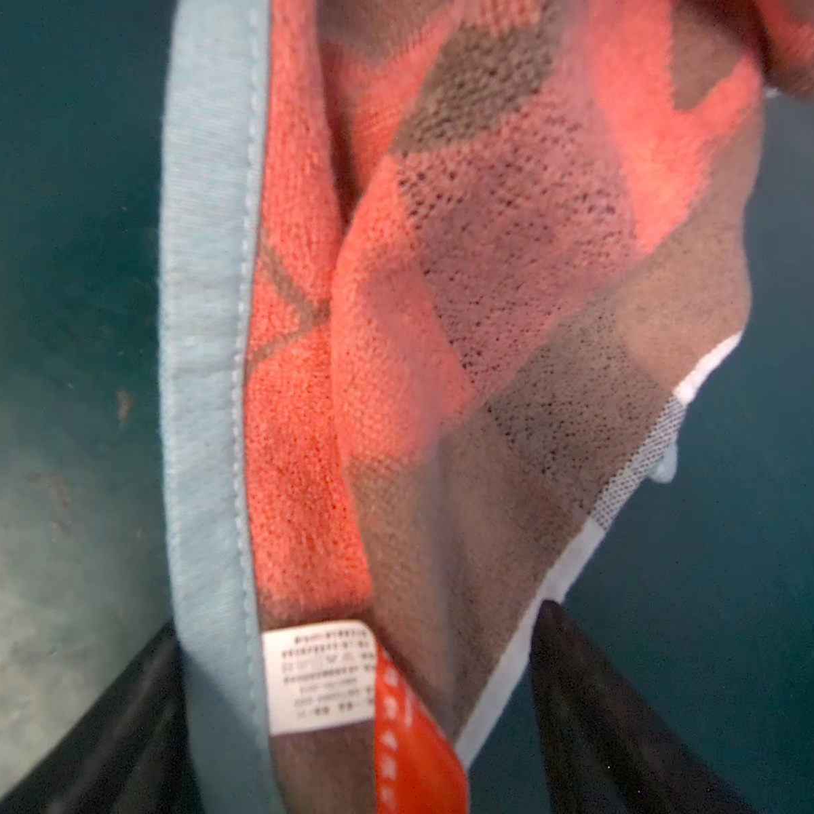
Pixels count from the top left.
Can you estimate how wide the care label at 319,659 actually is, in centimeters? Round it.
2
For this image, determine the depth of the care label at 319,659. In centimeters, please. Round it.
8
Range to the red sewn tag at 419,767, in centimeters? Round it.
8
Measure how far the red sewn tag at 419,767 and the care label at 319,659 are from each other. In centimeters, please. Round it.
2
